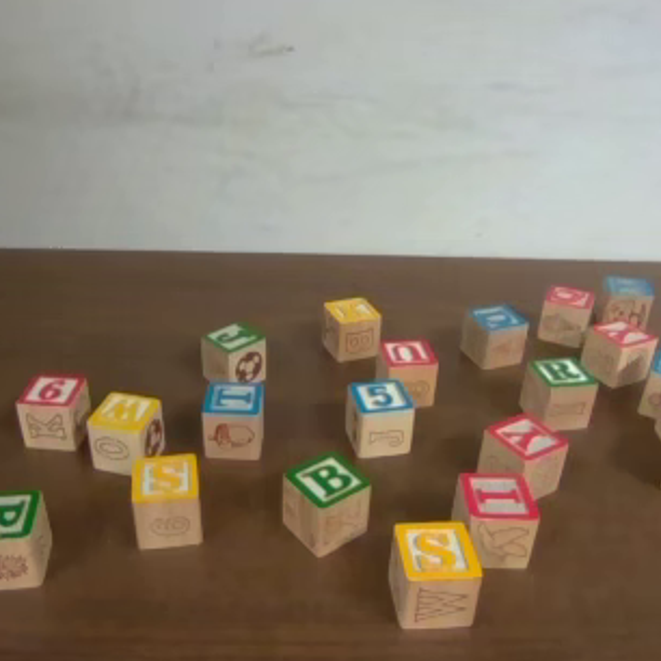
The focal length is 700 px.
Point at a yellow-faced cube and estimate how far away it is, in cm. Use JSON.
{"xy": [126, 437], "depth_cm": 35.6}
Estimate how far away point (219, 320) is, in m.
0.517
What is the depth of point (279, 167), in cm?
59.0
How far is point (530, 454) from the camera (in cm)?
34.0
